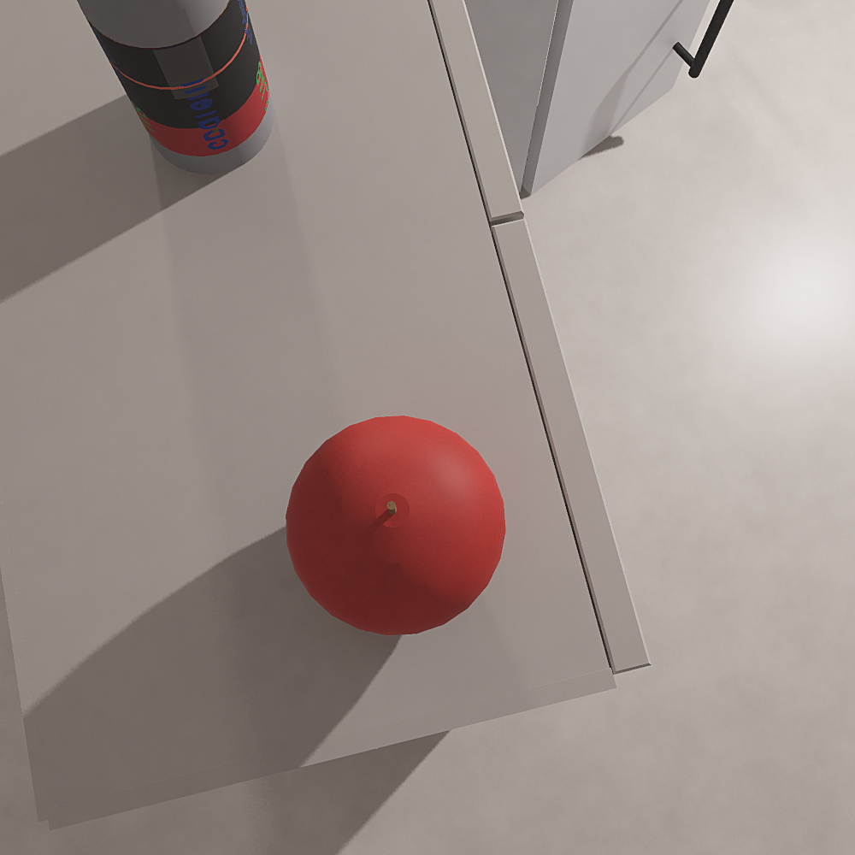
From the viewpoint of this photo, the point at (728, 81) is 1091 millimeters away.
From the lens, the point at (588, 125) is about 1001 millimeters away.
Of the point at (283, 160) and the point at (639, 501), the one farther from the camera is the point at (639, 501).
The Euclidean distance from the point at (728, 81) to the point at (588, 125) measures 200 millimeters.
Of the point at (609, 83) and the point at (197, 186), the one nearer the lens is the point at (197, 186).
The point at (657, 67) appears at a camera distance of 998 millimeters.
